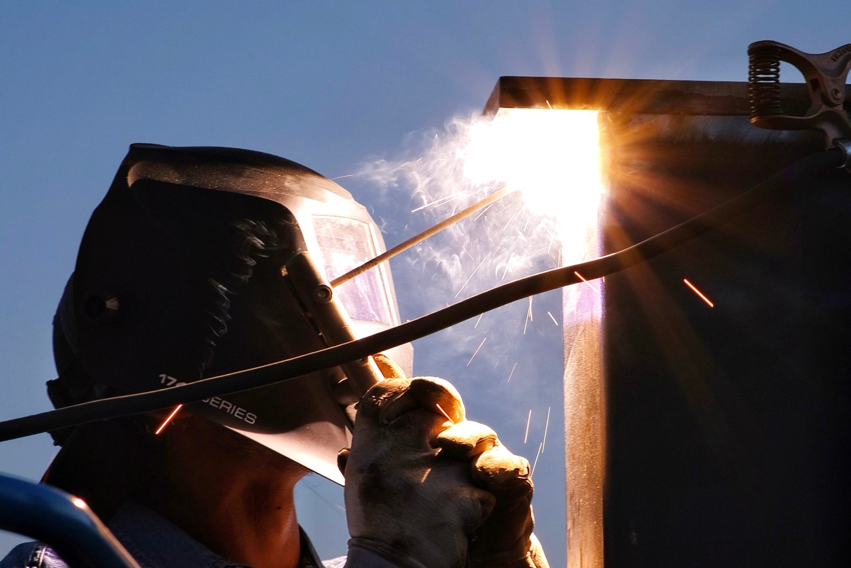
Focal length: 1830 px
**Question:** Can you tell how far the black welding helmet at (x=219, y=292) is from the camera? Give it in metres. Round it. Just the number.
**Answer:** 1.5

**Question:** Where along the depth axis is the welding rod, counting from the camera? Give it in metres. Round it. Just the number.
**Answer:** 1.4

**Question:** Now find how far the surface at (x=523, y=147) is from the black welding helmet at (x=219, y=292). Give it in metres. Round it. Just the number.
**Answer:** 0.4

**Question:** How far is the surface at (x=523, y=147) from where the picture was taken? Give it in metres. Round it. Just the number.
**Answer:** 1.2

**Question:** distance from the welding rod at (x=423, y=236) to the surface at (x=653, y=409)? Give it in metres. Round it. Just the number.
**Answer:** 0.4

